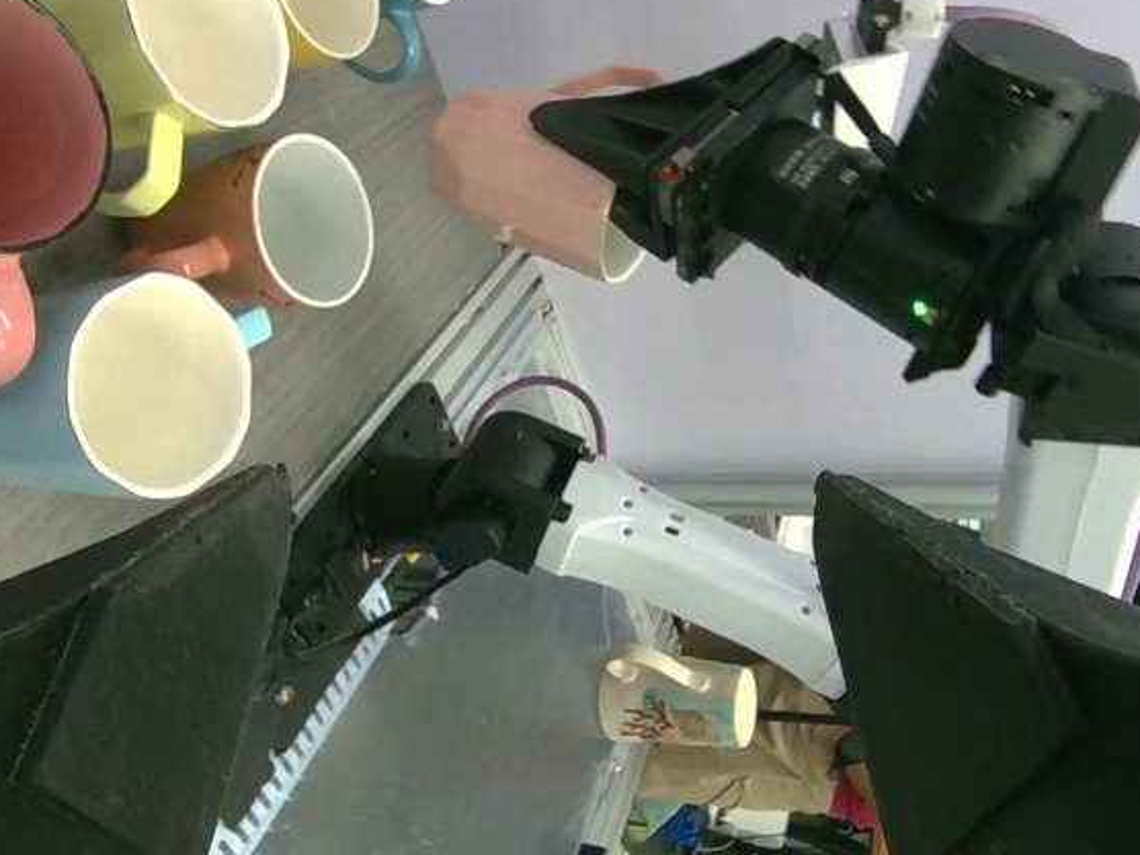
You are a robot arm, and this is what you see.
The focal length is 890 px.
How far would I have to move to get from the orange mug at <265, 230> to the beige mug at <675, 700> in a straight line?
64.4 cm

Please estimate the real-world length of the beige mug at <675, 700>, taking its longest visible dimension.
15.9 cm

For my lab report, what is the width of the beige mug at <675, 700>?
8.7 cm

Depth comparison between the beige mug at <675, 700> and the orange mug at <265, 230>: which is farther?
the beige mug

